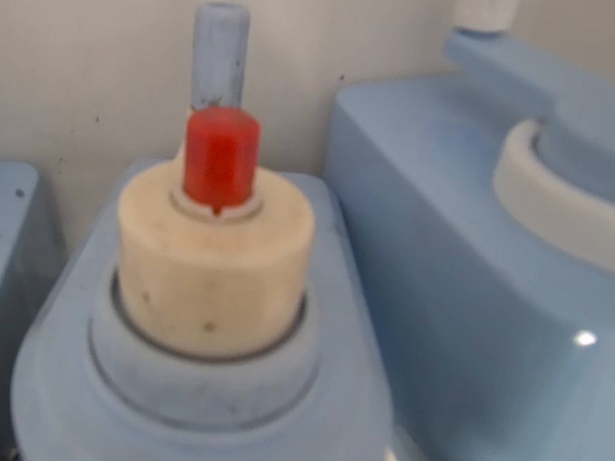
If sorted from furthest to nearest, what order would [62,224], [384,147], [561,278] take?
[62,224] → [384,147] → [561,278]

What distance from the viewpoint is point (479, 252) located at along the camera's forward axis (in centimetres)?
7.6

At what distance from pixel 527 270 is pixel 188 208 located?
0.047m

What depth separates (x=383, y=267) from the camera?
10.2cm

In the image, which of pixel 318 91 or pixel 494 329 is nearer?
pixel 494 329

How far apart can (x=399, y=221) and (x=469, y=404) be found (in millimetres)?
30

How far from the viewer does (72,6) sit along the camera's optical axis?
9.1 centimetres

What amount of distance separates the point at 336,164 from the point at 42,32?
0.245 ft

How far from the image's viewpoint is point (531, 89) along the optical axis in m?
0.089

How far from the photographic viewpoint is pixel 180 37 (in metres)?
0.103

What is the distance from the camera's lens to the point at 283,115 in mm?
123

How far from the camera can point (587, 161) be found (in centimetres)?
7.4

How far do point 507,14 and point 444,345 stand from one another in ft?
0.208

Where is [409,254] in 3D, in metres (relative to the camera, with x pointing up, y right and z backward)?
(-0.004, 0.017, -0.093)

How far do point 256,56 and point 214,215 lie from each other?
5.8 cm

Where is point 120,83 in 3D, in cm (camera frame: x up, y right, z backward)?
(3.3, -4.5, -10.4)

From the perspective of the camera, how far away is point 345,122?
112 millimetres

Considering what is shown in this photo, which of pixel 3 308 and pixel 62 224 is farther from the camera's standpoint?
pixel 62 224

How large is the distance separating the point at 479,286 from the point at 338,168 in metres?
0.049

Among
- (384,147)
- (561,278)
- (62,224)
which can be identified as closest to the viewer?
(561,278)

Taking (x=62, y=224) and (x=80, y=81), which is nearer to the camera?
(x=80, y=81)

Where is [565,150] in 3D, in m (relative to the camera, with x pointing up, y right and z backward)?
(0.011, 0.034, -0.076)

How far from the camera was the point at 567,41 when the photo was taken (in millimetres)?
124
